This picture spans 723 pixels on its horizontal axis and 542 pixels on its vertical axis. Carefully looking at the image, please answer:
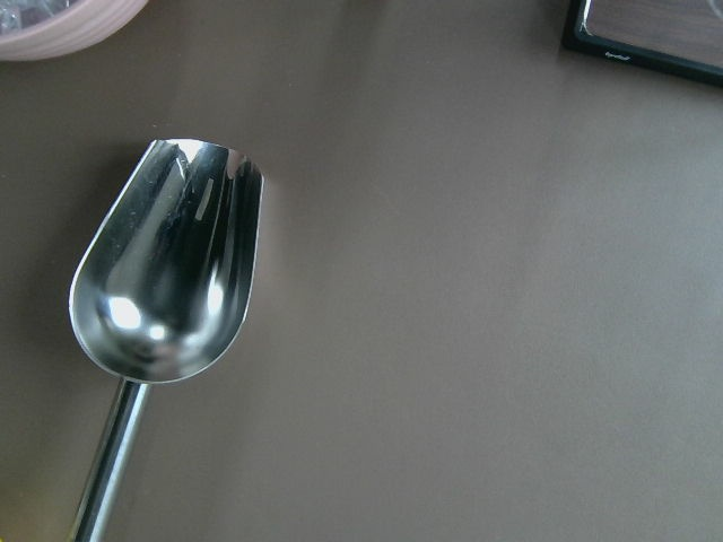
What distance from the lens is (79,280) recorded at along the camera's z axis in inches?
11.46

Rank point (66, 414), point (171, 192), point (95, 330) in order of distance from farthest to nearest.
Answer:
point (66, 414), point (171, 192), point (95, 330)

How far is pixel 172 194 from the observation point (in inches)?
12.30

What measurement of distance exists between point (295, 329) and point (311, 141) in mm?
121

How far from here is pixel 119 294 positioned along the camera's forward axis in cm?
30.3

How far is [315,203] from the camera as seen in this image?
1.098ft

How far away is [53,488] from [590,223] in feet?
1.274

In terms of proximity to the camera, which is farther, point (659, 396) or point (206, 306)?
point (659, 396)

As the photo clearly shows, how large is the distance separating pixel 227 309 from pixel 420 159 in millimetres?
153

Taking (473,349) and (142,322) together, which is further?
(473,349)

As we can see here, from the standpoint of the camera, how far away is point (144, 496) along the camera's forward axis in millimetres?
338

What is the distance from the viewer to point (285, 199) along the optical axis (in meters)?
0.334

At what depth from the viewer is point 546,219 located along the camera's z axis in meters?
0.341

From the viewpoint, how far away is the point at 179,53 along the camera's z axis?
0.328 meters

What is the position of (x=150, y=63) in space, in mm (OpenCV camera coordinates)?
(-133, -129, 327)

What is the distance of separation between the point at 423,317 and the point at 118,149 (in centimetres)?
22.1

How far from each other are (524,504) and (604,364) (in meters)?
0.108

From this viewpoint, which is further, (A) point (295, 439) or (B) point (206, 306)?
(A) point (295, 439)

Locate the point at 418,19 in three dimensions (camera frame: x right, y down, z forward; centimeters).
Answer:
(3.5, -15.9, 33.2)

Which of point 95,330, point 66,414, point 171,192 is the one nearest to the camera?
point 95,330

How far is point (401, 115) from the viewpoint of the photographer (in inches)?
13.17

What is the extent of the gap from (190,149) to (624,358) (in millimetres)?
310

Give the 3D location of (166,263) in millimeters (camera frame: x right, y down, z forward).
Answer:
(-116, -3, 310)
